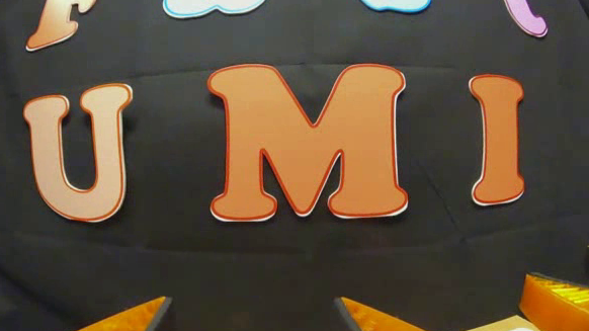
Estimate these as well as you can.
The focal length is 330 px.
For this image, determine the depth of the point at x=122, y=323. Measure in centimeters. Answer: 10.7 centimeters
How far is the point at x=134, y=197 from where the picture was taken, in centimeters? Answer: 57.2 centimeters
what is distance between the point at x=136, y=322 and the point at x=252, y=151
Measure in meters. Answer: 0.477 meters
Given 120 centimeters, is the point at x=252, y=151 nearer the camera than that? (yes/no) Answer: yes
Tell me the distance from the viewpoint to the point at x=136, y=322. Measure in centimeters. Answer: 11.0 centimeters
